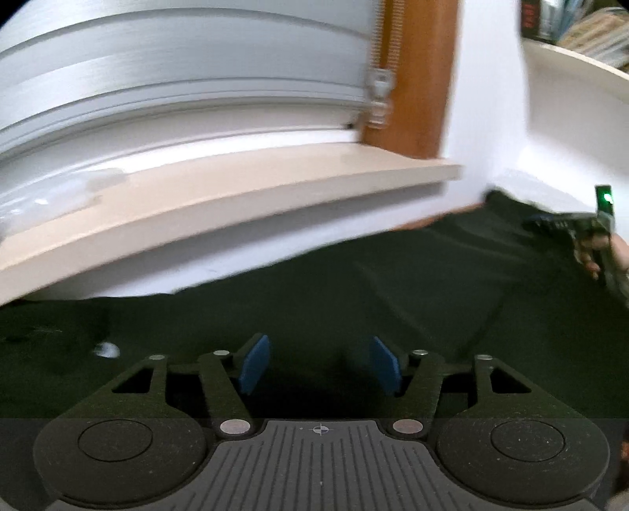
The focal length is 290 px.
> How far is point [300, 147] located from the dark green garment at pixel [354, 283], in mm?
About 201 millimeters apart.
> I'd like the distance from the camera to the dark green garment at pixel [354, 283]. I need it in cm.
Close to 30.5 centimeters.
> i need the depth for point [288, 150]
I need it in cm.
Around 35.3 centimeters.
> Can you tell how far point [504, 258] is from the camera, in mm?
Around 377 millimeters.
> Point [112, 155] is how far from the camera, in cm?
About 22.5 centimeters from the camera.
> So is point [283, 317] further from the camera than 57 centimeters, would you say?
No
